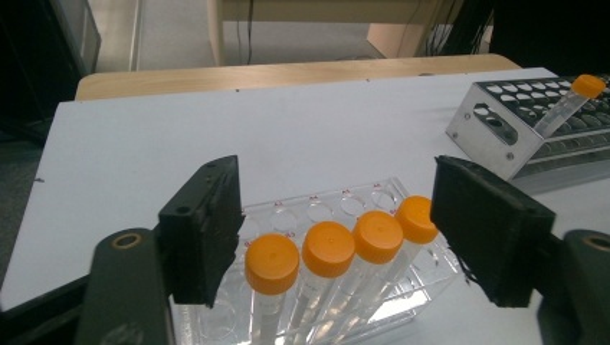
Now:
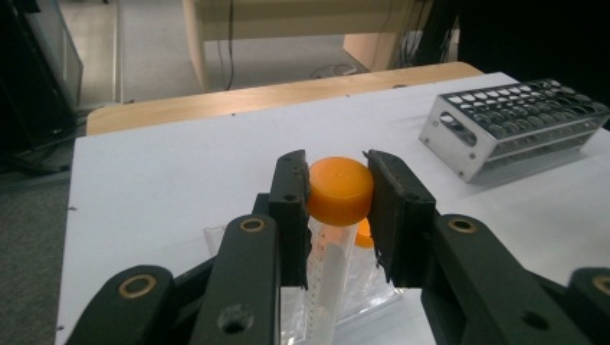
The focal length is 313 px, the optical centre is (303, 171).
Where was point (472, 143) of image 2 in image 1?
[510, 141]
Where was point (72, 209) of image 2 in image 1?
[39, 180]
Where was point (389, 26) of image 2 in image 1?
[417, 18]
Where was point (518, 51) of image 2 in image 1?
[558, 50]
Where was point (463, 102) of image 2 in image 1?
[504, 93]
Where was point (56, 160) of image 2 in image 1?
hidden
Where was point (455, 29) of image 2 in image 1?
[488, 25]
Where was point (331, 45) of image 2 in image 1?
[355, 35]
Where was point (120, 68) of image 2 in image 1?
[138, 44]
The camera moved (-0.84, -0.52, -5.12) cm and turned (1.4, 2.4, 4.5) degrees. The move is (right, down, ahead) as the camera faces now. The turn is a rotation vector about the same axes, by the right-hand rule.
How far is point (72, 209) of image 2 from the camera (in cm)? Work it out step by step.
Match in image 1: (39, 180)
Lens distortion: small
Without the rotation = (39, 180) rotated by (-1.4, -2.4, -4.5) degrees = (17, 210)
Parallax in x = 17 - 72 = -55 px
Pixels from centre = 17 - 303 = -286 px
Depth = (focal length * move right - pixels from centre * move ahead) / parallax = (313 * (-0.84) - (-286) * (-5.12)) / (-55) = (-262.92 - 1464.32) / (-55) = -1727.24 / (-55) = 31.4 cm
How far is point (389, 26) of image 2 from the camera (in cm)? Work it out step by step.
Match in image 1: (417, 18)
Lens distortion: small
Without the rotation = (417, 18) rotated by (-1.4, -2.4, -4.5) degrees = (389, 22)
Parallax in y = 22 - 26 = -4 px, too small to triangulate
Estimated depth ≈ 174.1 cm
